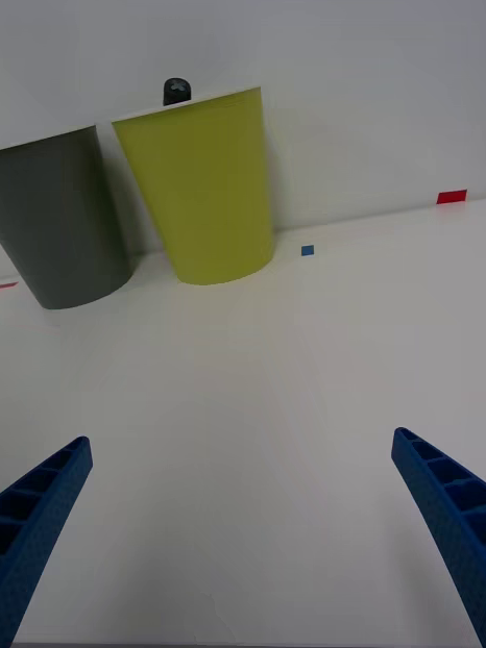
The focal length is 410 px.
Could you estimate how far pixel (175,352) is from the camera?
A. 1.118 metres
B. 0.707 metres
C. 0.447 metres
C.
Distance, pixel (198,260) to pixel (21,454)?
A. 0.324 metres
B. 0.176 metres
A.
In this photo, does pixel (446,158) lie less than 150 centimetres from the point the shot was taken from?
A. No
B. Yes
B.
